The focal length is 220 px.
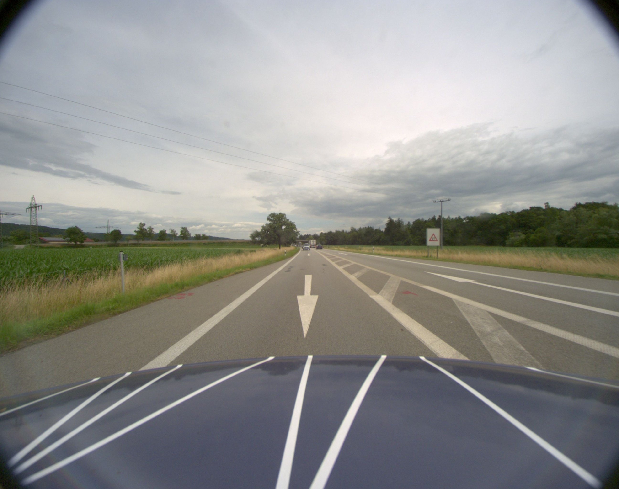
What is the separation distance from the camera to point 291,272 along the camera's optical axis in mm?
13433

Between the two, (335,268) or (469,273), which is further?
(335,268)

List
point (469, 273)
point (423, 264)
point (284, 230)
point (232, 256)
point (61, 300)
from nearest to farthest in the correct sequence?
point (61, 300)
point (469, 273)
point (423, 264)
point (232, 256)
point (284, 230)

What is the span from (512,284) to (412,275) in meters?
3.36

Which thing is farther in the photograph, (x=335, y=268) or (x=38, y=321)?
(x=335, y=268)

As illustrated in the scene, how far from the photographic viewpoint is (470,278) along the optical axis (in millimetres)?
8822

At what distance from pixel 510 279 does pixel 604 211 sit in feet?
365

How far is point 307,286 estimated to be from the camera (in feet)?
28.2

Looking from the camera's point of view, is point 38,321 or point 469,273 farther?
point 469,273

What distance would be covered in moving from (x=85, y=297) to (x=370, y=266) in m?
13.7

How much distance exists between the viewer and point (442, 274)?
10.0 meters

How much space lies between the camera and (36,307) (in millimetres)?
6274

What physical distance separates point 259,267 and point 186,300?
9.10 meters

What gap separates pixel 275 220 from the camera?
66.1 m

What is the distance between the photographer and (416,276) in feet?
31.8

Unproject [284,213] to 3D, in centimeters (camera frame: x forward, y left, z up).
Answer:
(6734, 828, 1031)

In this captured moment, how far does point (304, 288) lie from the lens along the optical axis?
8283 millimetres

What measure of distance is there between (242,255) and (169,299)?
22.9 metres

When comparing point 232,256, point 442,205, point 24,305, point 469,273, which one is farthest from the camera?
point 442,205

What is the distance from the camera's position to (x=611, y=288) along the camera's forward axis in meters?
6.42

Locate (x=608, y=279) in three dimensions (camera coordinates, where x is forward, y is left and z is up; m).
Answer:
(7.67, -10.50, -1.14)

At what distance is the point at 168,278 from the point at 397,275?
11.0 m

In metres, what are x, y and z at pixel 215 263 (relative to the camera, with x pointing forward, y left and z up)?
(18.80, 8.25, -1.43)
